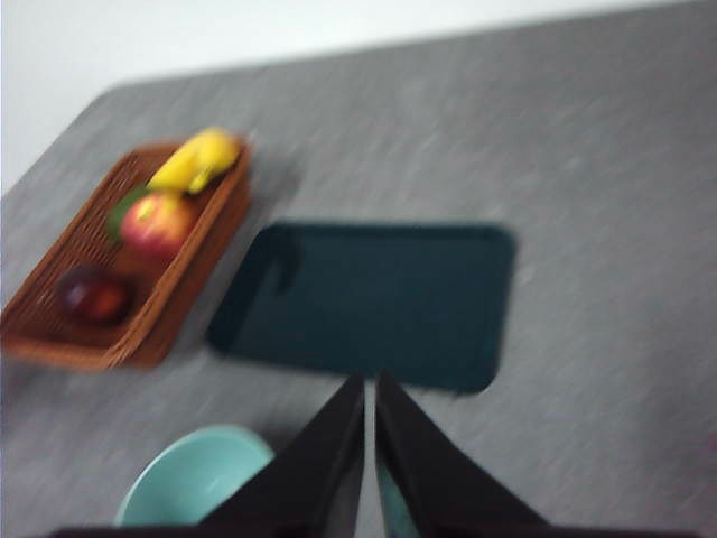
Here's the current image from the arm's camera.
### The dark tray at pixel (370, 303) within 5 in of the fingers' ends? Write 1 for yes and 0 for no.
0

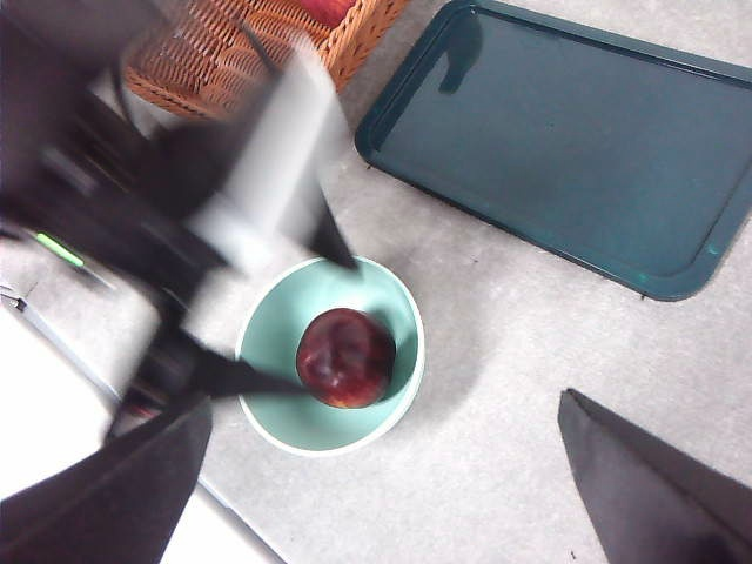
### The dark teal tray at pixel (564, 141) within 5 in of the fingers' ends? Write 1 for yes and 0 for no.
0

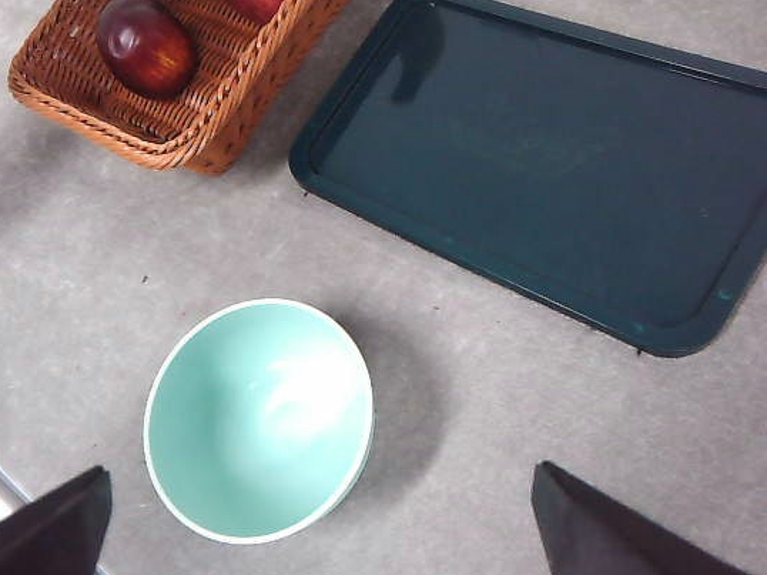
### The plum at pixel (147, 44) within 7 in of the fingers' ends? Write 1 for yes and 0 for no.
0

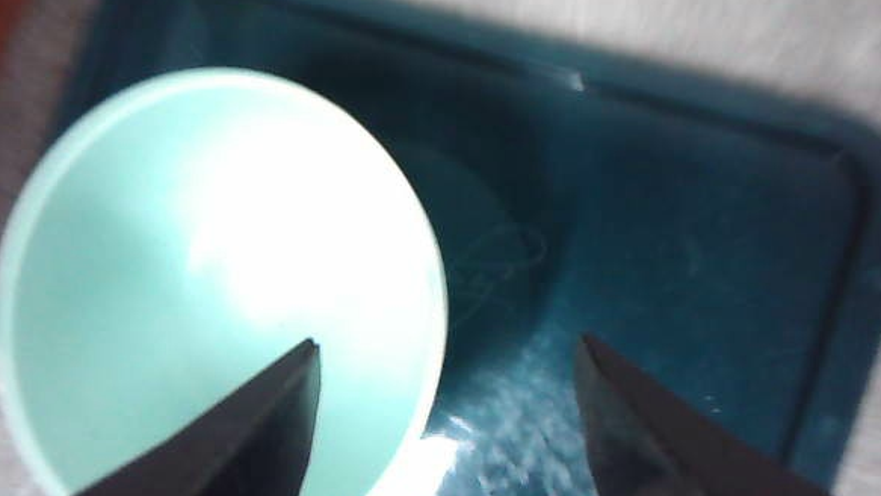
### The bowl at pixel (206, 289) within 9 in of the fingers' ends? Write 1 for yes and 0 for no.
1

